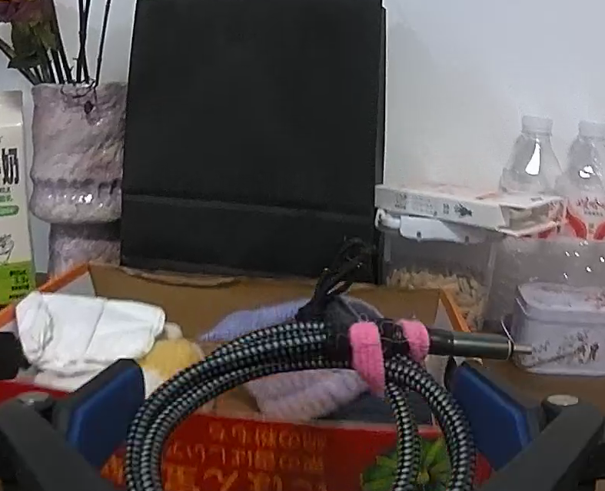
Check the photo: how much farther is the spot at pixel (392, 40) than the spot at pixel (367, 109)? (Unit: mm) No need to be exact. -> Depth difference is 98 millimetres.
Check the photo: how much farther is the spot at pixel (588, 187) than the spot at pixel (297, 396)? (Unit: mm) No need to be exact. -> Depth difference is 187 millimetres.
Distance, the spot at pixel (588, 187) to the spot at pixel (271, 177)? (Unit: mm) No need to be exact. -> My estimate is 327 millimetres.
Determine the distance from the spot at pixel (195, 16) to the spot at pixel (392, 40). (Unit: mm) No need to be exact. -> I get 211 millimetres.
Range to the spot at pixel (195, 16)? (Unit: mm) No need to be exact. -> Maybe 511 millimetres.
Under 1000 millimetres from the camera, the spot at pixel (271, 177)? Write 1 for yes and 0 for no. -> 1
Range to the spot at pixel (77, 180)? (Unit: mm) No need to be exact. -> I'd say 554 millimetres.
